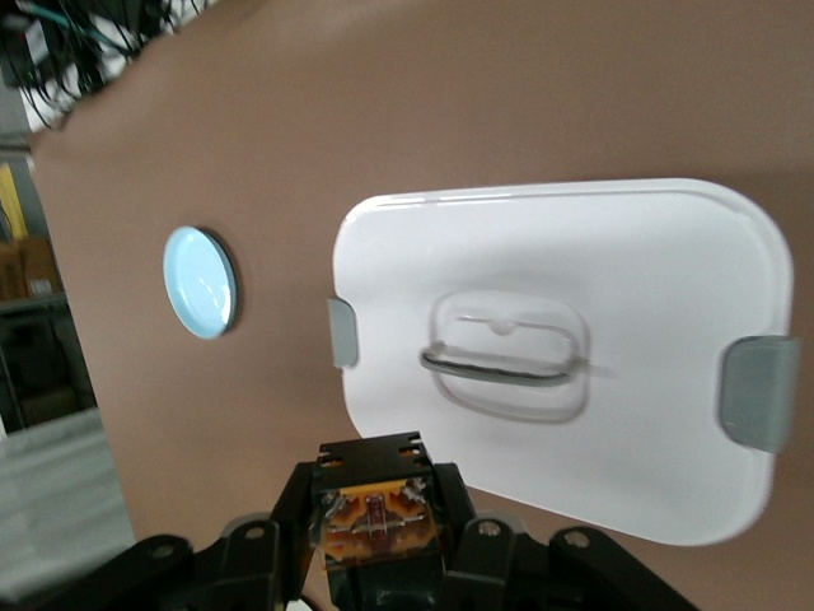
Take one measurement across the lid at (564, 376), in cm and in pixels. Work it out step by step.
True size ≈ 23.6 cm
Edge pixels: (564, 185), (564, 513)
Size in the image = 513 − 185 = 328 px
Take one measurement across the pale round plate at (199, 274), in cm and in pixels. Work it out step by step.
True size ≈ 19.0 cm
Edge pixels: (182, 226), (218, 335)
Size in the image = √((218 − 182)² + (335 − 226)²) = 115 px
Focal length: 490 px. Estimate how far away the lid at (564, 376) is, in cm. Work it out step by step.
Distance from the camera = focal length × true size ÷ size in the image = 490 × 23.6 ÷ 328 = 35.3 cm
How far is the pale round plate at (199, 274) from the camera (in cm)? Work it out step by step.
Distance from the camera = focal length × true size ÷ size in the image = 490 × 19.0 ÷ 115 = 81.0 cm
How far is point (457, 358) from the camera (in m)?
0.386
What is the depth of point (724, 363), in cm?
28.0
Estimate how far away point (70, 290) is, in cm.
116.4
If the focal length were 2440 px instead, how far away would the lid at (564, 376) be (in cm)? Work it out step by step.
Distance from the camera = focal length × true size ÷ size in the image = 2440 × 23.6 ÷ 328 = 175.6 cm
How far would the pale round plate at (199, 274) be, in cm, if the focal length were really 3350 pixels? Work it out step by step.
Distance from the camera = focal length × true size ÷ size in the image = 3350 × 19.0 ÷ 115 = 553.5 cm
